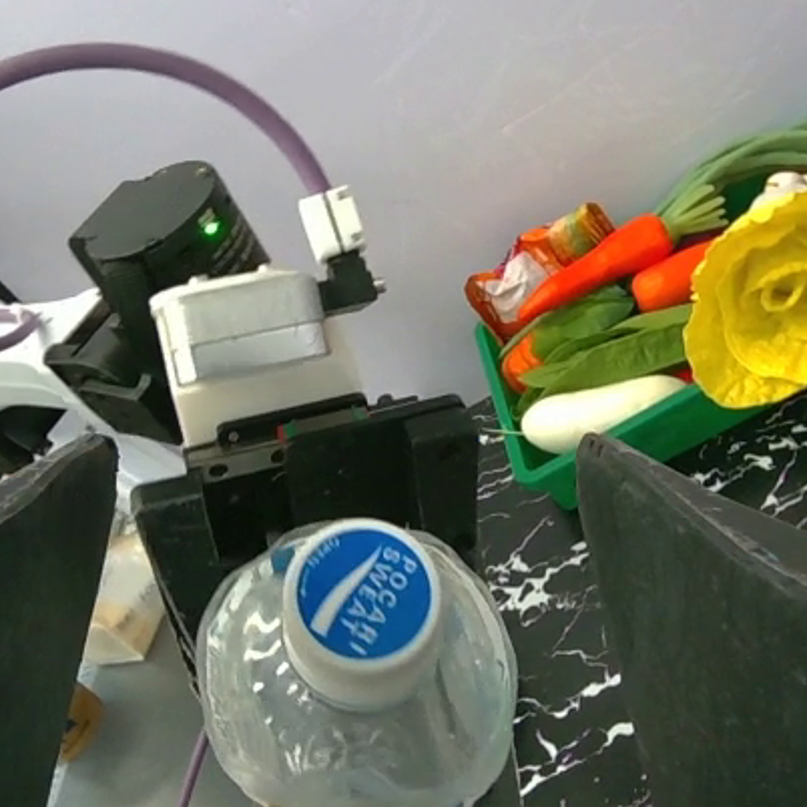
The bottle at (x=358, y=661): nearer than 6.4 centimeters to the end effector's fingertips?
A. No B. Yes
B.

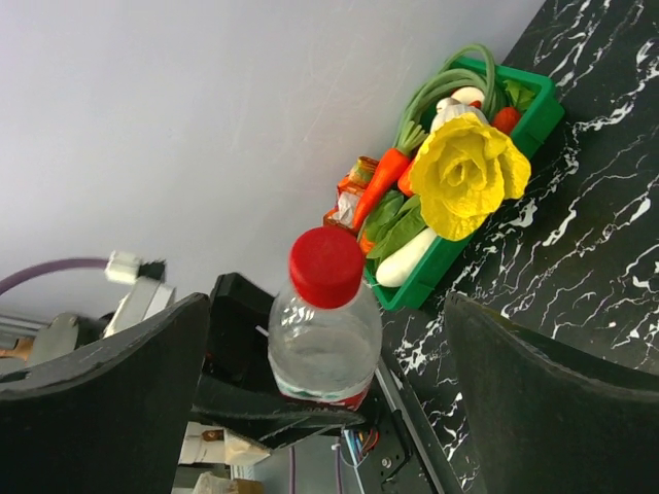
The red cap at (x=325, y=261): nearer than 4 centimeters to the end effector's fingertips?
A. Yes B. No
A.

